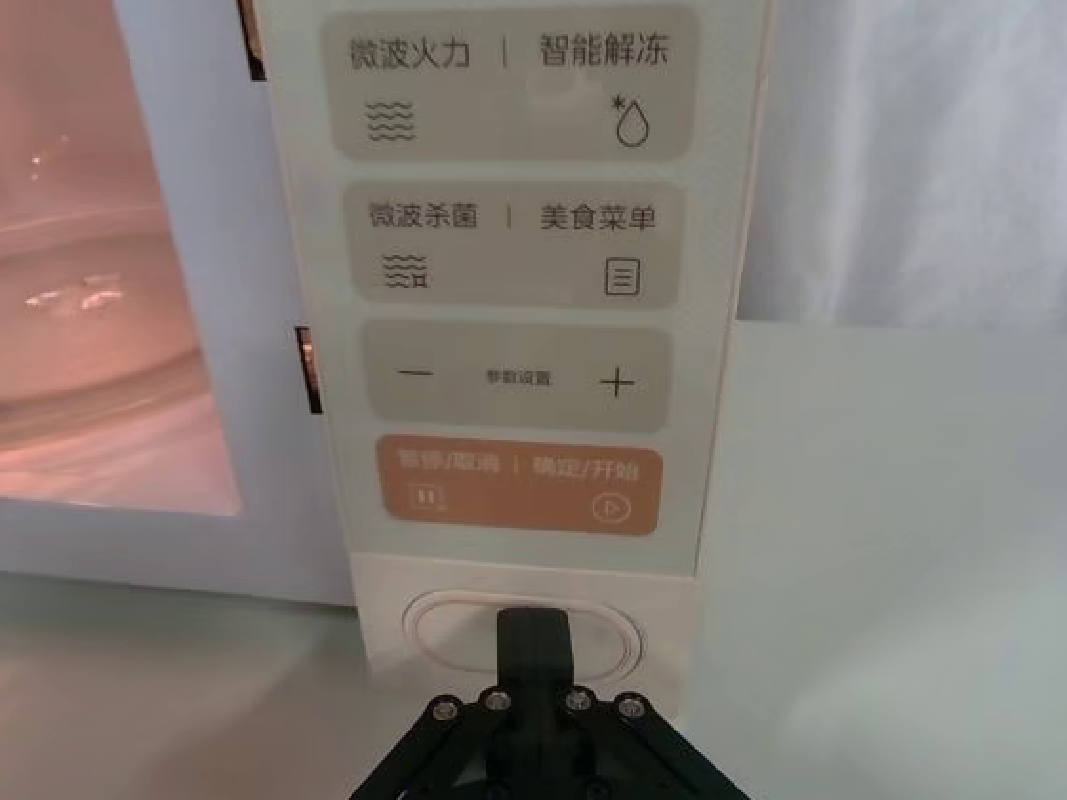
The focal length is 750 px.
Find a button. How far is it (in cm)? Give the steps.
Pixel: (564, 378)
Edges: (367, 371), (670, 381)
Span in pixels = √((670 − 367)² + (381 − 371)²) = 303 px
Real span ≈ 5.8 cm
Distance from the camera = focal length × real span / span in pixels = 750 × 5.8 / 303 = 14.4 cm
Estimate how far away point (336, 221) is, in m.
0.13
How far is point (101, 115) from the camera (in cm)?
44.9
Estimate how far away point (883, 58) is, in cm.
40.8
